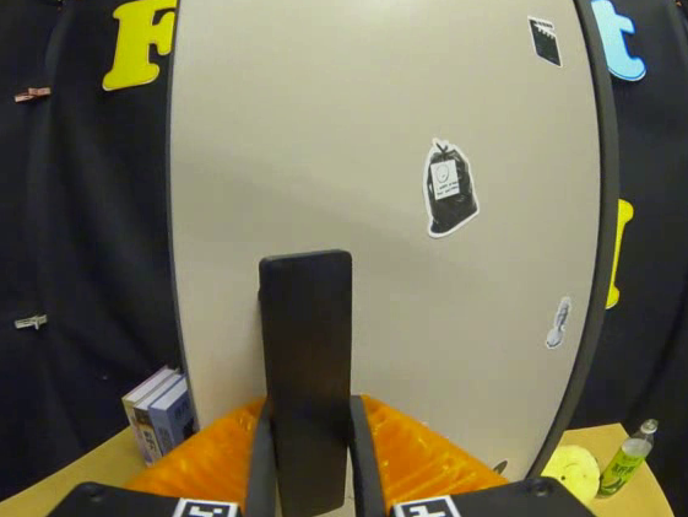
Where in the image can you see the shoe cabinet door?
(372, 139)

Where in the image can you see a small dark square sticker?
(546, 42)

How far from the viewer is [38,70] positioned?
0.757 m

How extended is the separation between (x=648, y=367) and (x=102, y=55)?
5.775ft

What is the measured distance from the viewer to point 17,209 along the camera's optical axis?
779 millimetres

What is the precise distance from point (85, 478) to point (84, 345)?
48.0cm

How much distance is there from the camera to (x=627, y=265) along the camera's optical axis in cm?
79.4

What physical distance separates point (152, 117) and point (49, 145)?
1.109 ft

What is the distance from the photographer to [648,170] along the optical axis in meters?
0.731

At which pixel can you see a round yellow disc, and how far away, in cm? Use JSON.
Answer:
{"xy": [573, 473], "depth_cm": 48.6}

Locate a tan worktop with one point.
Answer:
[43, 507]

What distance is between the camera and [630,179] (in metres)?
0.745

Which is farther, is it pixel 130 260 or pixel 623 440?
pixel 130 260

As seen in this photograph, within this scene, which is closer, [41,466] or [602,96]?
[602,96]

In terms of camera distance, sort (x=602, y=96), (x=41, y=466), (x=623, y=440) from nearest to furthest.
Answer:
1. (x=602, y=96)
2. (x=623, y=440)
3. (x=41, y=466)

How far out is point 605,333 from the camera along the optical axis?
841mm

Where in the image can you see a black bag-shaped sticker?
[450,189]

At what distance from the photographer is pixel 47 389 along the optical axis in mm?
849

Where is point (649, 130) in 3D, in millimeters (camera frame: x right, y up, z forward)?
(738, 325, 706)

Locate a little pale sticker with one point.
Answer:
[558, 323]

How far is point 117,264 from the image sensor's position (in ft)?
2.876

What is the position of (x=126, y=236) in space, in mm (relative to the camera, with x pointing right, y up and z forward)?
(-519, 53, 864)

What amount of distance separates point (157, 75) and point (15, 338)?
855 mm
